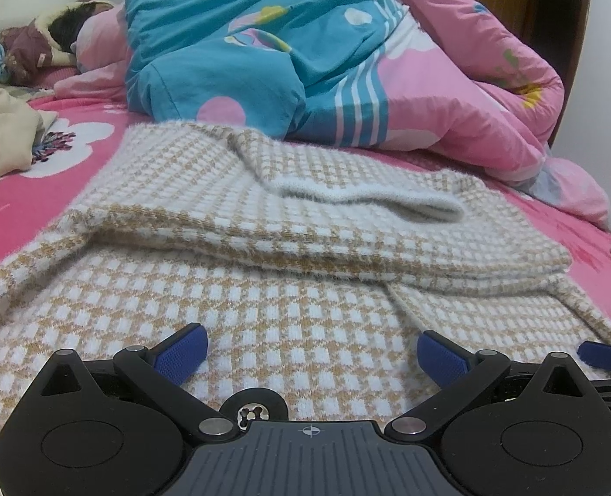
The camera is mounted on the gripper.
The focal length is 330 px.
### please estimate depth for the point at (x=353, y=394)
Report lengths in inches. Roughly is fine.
~5 inches

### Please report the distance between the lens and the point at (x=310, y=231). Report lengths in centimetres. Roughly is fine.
~18 centimetres

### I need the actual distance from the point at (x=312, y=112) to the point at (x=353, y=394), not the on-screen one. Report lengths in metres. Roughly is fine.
~0.38 metres

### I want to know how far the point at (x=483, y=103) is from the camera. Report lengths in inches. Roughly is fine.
~18 inches

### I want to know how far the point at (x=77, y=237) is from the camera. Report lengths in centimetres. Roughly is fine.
~15 centimetres

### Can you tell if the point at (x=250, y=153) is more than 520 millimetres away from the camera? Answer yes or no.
No

